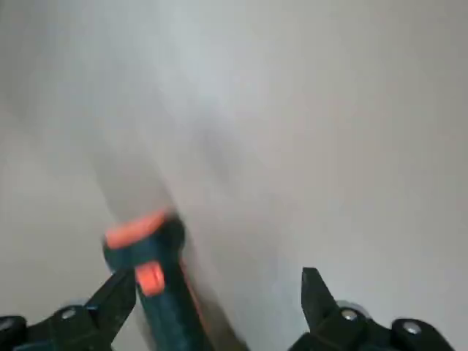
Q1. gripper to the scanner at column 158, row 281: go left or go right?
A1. Left for the scanner at column 158, row 281.

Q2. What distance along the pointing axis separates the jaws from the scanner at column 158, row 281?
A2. 19 millimeters forward.

